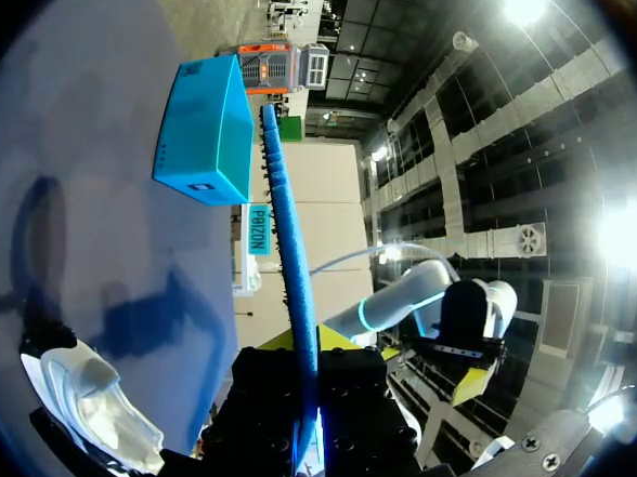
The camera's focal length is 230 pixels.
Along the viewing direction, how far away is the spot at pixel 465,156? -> 3.96 m
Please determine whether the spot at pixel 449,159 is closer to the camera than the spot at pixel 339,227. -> no
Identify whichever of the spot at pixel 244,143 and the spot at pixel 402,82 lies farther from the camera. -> the spot at pixel 402,82
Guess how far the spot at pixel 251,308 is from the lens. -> 2.08 m
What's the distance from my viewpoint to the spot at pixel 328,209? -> 2.55 m
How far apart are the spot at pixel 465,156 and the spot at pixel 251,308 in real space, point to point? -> 4.89 m
